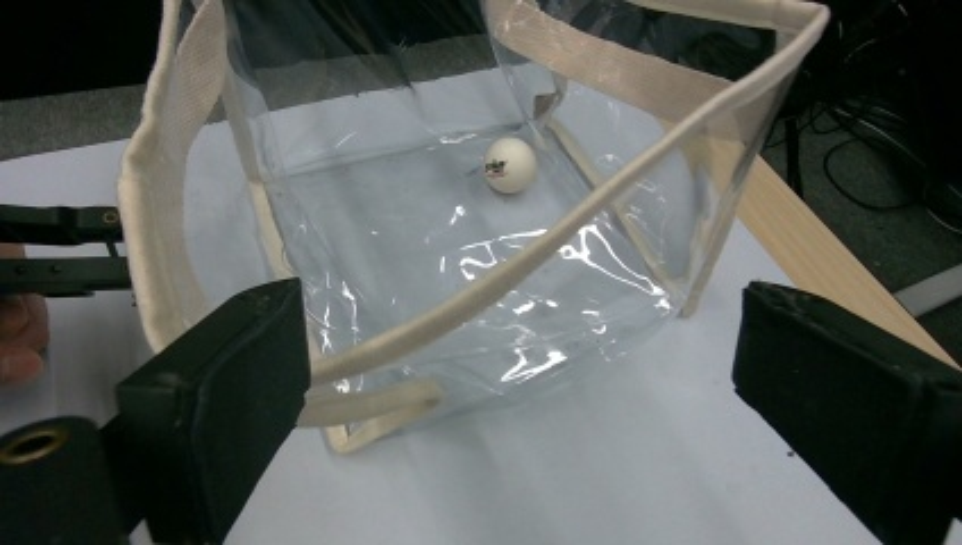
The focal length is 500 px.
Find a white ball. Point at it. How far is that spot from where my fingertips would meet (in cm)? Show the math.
Where the fingertips would meet: pixel (519, 300), depth ≈ 11.2 cm
White ball: pixel (509, 157), depth ≈ 37.4 cm
Forward = object depth - fingertip depth = 37.4 - 11.2 = 26.2 cm
Right of the fingertips ≈ 1.3 cm
Down from the fingertips ≈ -9.3 cm
Distance = √(forward² + right² + down²) = √(26.2² + 1.3² + (-9.3)²) = 27.8 cm
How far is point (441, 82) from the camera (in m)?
0.42
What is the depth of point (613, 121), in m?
0.43
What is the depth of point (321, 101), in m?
0.40
